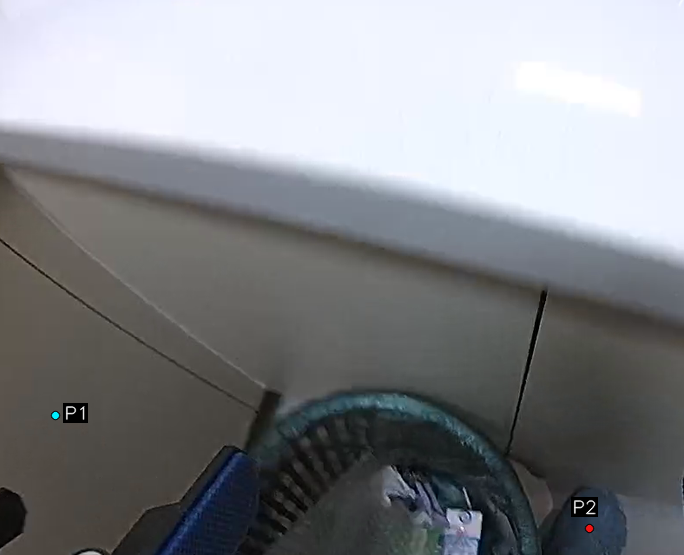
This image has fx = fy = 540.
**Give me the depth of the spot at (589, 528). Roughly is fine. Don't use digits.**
Seventy-two centimetres.

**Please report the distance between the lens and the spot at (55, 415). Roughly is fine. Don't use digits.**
Fifty-one centimetres.

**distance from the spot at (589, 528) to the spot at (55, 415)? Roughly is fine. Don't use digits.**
Seventy-seven centimetres.

